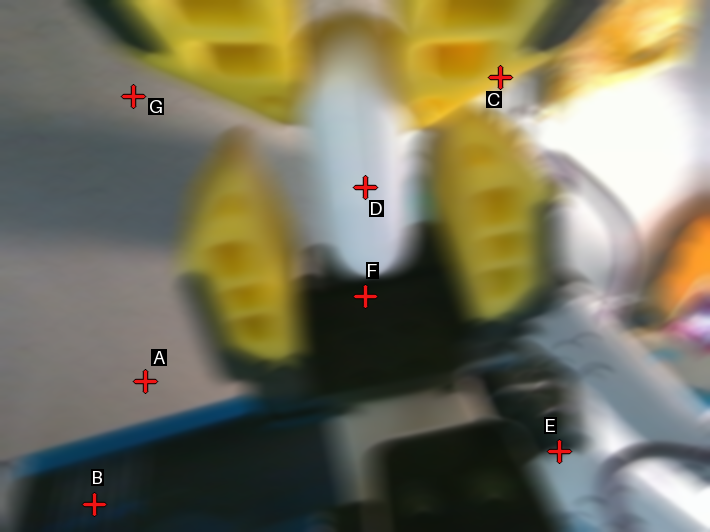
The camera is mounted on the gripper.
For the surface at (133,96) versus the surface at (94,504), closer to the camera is the surface at (133,96).
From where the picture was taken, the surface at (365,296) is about 0.161 m away.
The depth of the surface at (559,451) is 0.241 m.
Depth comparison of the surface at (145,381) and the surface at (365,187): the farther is the surface at (145,381).
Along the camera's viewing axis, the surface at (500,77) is 0.070 m out.
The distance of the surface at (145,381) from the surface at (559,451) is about 0.528 m.
